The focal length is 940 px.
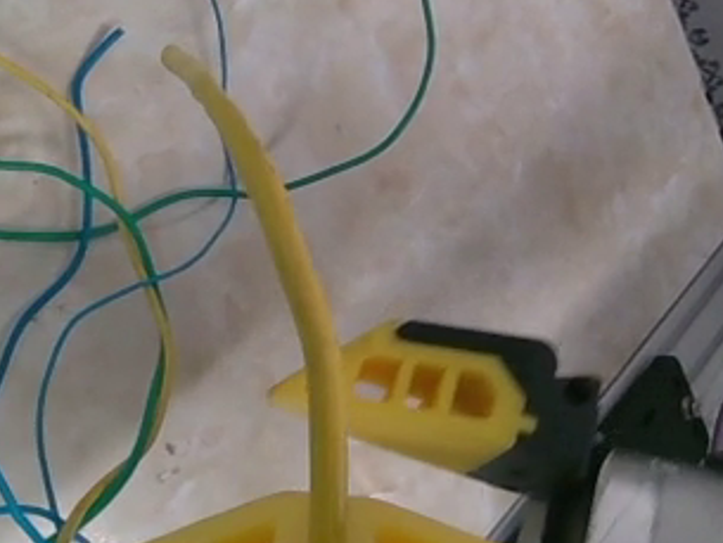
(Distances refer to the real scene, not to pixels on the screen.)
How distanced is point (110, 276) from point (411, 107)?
0.557ft

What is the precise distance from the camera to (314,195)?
0.40 meters

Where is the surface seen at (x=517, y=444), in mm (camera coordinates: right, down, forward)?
(34, 37, 209)

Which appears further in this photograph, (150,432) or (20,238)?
(150,432)

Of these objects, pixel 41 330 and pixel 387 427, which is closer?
pixel 387 427

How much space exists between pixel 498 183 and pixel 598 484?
10.80 inches

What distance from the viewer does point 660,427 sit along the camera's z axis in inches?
21.48

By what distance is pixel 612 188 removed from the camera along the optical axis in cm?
53.6

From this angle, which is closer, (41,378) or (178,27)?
(41,378)

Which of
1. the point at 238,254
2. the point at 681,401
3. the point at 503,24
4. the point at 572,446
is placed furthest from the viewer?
the point at 681,401

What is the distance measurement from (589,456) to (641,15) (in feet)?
1.34

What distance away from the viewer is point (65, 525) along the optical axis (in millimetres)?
324

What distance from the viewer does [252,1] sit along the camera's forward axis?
37.8 cm

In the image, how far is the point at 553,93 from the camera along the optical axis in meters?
0.50

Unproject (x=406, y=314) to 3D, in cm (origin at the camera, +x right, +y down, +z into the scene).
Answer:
(2.0, 1.9, 43.1)

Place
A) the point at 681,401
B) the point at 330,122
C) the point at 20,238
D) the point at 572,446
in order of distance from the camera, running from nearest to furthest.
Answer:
the point at 572,446 → the point at 20,238 → the point at 330,122 → the point at 681,401

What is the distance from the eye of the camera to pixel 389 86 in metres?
0.43

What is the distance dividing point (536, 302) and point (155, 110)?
9.17 inches

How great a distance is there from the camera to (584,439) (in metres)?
0.21

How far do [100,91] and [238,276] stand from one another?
90 millimetres

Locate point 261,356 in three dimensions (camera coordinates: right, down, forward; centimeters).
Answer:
(-4.0, 3.4, 38.0)

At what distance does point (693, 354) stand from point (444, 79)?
0.26m

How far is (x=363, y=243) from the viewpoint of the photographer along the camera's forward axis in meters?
0.42
